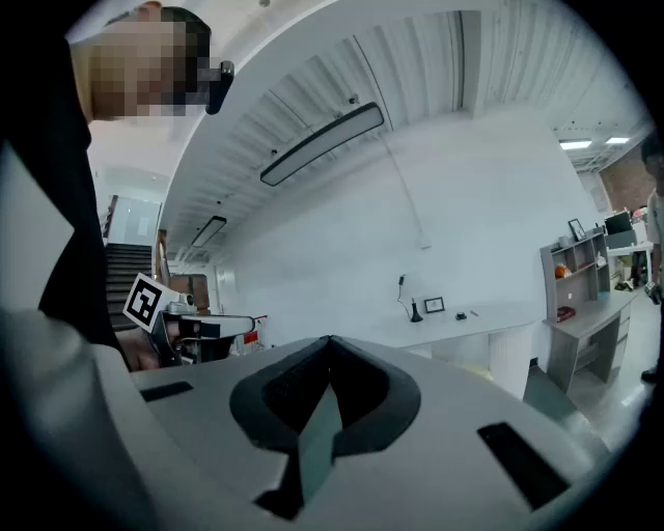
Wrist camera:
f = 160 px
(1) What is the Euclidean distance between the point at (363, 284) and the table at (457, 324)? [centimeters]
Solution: Looks like 85 centimeters.
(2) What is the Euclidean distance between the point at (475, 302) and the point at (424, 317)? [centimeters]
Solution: Looks like 46 centimeters.
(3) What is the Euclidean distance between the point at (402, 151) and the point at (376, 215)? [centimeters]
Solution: Looks like 72 centimeters.
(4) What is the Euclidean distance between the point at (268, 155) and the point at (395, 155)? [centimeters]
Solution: Looks like 131 centimeters.
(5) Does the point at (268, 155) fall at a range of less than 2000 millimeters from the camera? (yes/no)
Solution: Yes
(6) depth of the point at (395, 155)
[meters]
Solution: 1.33 meters.
